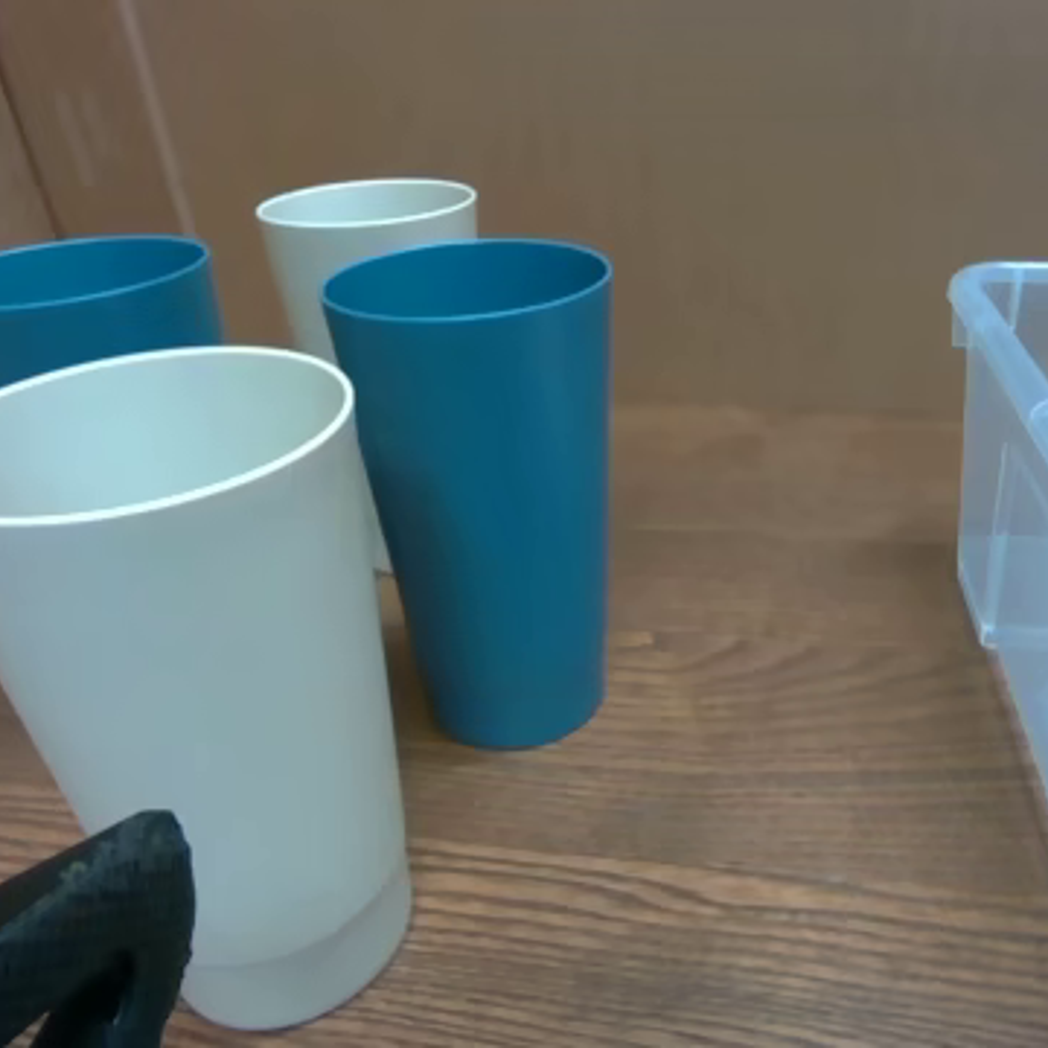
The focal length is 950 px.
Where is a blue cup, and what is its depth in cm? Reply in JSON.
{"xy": [470, 318], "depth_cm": 25.5}
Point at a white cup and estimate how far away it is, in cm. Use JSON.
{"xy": [158, 717], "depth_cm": 19.2}
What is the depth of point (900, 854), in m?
0.301
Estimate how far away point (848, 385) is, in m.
0.606
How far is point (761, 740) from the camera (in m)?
0.348
